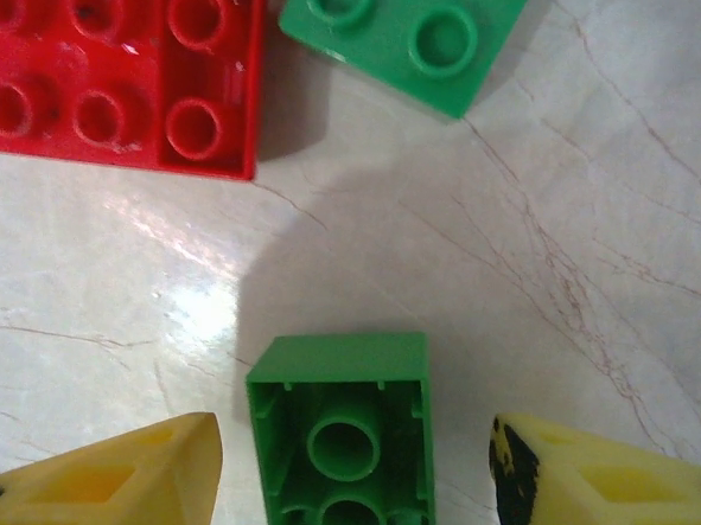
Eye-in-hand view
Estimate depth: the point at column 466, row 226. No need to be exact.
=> I'd estimate 9 cm.
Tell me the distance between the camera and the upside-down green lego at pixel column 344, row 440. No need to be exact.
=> That's 9 cm.
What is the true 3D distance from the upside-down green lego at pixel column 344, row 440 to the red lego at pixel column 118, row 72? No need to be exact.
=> Around 8 cm, point to point.
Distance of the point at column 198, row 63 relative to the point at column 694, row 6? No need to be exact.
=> Roughly 8 cm in a straight line.
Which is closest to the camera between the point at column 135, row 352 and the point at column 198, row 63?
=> The point at column 198, row 63 is nearer the lens.
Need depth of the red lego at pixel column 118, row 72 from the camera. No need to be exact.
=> Its depth is about 8 cm.
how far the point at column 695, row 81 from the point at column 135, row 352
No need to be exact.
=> roughly 13 cm
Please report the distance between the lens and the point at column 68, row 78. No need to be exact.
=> It's roughly 8 cm from the lens.
